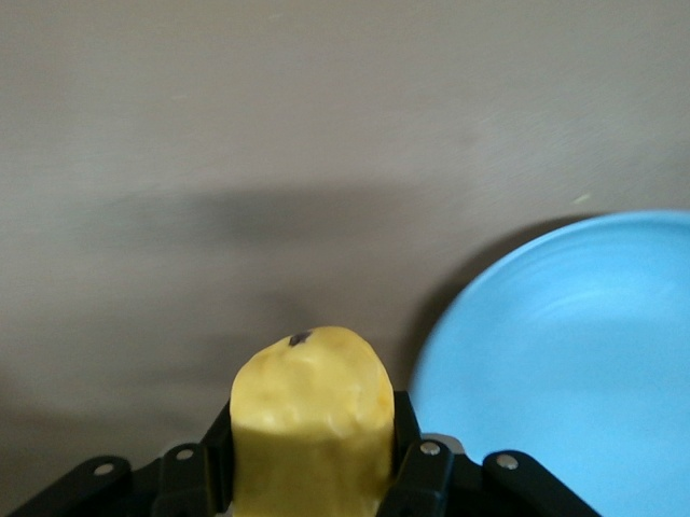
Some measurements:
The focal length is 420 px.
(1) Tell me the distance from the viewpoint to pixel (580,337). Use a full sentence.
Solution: The estimated depth of pixel (580,337) from the camera is 20.7 cm.
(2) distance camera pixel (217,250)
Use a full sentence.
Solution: Seen from the camera, pixel (217,250) lies at a depth of 22.8 cm.
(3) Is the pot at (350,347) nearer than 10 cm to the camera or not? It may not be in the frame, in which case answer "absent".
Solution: absent
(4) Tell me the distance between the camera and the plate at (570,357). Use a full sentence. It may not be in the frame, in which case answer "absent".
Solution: In this image, the depth of the plate at (570,357) is roughly 20.9 cm.
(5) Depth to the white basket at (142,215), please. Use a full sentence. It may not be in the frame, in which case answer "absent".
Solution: absent
